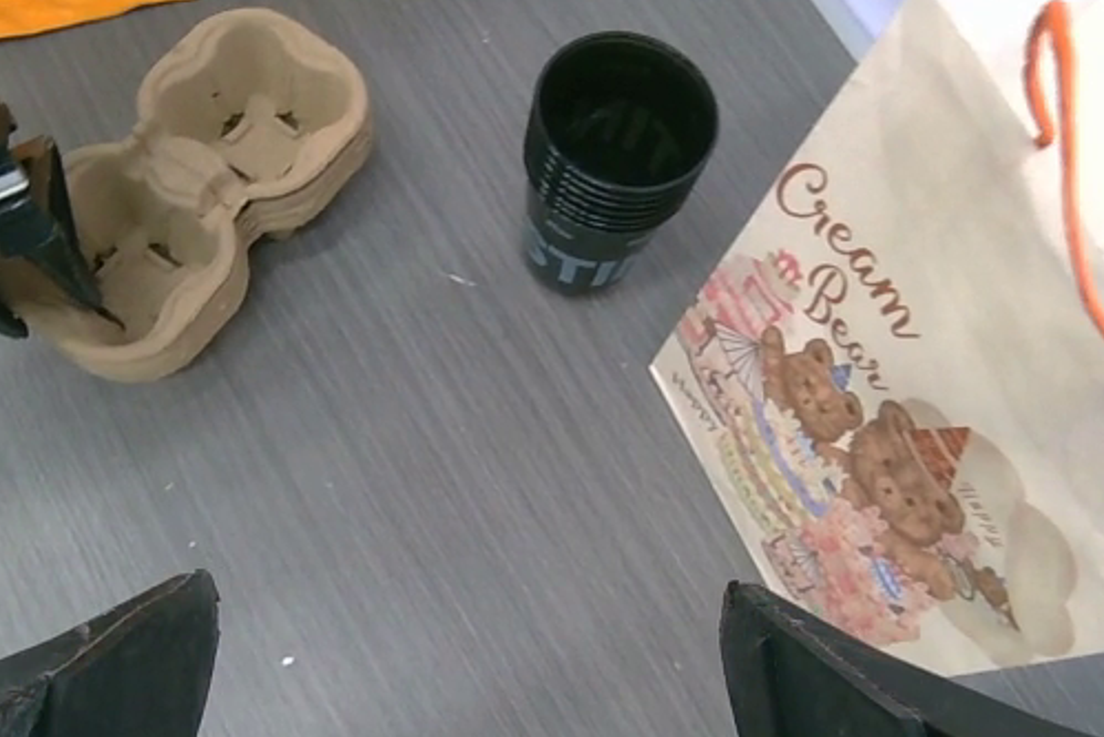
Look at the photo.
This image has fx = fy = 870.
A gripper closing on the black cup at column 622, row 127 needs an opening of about 3 inches.
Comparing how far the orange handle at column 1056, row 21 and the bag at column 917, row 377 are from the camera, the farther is the bag.
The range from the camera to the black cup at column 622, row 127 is 18 inches.
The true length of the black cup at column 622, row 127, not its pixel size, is 5 inches.
